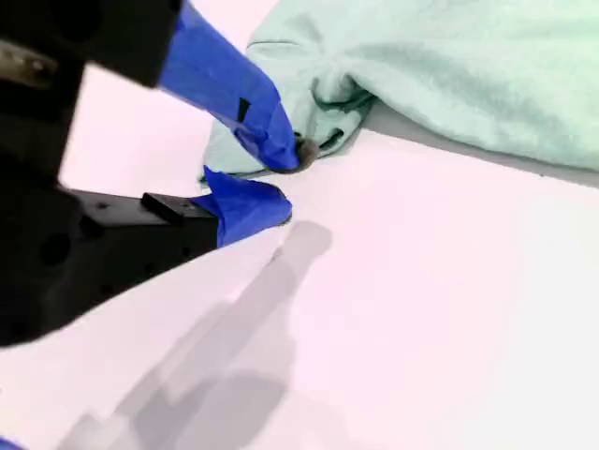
### need distance the spot at pixel column 125, row 359 to the spot at pixel column 297, row 311
(A) 5.0 inches
(B) 3.0 inches
(C) 8.4 inches
B

### Estimate the camera's range to the spot at pixel column 125, row 359.
(A) 24.5 inches
(B) 5.7 inches
(C) 9.3 inches
(D) 15.0 inches
B

### How far is the spot at pixel column 280, row 311 away from the spot at pixel column 285, row 287, in inches?
0.4 inches

### Work out how much farther the spot at pixel column 111, row 330 lies from the camera than the spot at pixel column 280, row 311 does.
(A) 2.4 inches
(B) 0.7 inches
(C) 1.3 inches
C

### Can you estimate how far the spot at pixel column 299, row 261 is from the spot at pixel column 111, row 330?
(A) 3.6 inches
(B) 6.8 inches
A

### I'd like the distance from the camera to the spot at pixel column 285, row 287.
(A) 5.2 inches
(B) 1.9 inches
(C) 8.4 inches
(D) 3.2 inches
A

### So is the spot at pixel column 299, row 261 further from the camera than 8.2 inches, would you say?
(A) No
(B) Yes
A

